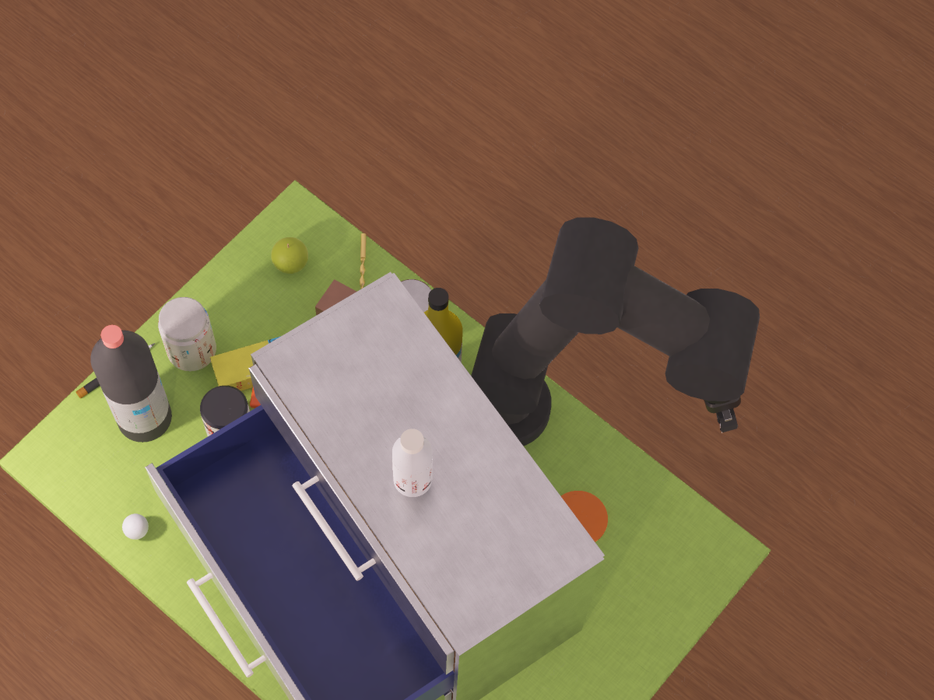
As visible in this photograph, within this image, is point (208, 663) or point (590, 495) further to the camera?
point (208, 663)

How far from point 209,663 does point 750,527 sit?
45.99 inches

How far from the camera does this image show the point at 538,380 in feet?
8.24

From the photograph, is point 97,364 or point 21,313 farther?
point 21,313

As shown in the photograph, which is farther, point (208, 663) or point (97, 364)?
point (208, 663)

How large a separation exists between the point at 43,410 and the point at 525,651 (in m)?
1.61

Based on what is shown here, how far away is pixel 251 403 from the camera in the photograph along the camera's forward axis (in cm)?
269.0

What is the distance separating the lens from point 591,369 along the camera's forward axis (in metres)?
3.71

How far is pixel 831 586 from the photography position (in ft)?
11.53

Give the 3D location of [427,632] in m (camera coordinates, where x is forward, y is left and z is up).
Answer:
(2.223, 0.052, -0.376)

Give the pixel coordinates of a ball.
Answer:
(135, 526)

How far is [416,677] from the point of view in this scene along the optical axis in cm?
239.4

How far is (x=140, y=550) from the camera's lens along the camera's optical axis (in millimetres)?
2596

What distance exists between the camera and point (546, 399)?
268.1 centimetres

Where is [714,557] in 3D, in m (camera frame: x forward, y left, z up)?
(2.613, -0.386, -0.324)

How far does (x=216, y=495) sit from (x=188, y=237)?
4.690 ft

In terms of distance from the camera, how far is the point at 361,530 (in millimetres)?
2255

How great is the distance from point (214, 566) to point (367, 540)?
0.25m
